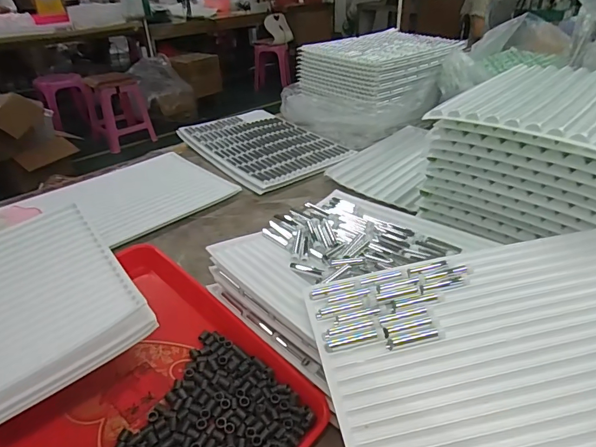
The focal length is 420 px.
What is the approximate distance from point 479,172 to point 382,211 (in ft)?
0.563

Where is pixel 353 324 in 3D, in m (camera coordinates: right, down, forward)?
(0.065, 0.118, 0.494)

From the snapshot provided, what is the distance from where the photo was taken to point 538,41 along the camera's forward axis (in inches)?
62.21

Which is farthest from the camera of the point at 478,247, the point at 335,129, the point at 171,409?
the point at 335,129

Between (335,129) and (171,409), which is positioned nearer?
(171,409)

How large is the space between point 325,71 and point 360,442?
1.150 m

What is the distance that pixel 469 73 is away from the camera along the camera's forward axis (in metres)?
1.282

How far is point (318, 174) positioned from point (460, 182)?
1.473 ft

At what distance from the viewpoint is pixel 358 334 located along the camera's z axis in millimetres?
481

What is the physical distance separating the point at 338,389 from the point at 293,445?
0.372 ft

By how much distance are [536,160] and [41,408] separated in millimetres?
730

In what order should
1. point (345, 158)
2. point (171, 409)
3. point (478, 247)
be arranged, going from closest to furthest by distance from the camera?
1. point (171, 409)
2. point (478, 247)
3. point (345, 158)

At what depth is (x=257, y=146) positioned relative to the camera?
125.7cm

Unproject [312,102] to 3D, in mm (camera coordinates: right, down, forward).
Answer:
(45, -387, 1344)

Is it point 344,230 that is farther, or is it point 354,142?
point 354,142

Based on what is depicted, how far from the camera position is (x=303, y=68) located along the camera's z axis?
1.372 m

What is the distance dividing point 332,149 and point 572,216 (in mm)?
712

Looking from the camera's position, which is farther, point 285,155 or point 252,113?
point 252,113

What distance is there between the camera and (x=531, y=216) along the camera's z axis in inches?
26.16

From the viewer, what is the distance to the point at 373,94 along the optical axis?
1.228m

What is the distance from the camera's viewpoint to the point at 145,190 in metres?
1.039

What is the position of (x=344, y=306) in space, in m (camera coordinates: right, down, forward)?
(0.057, 0.102, 0.523)

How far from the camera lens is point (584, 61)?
93.3 cm
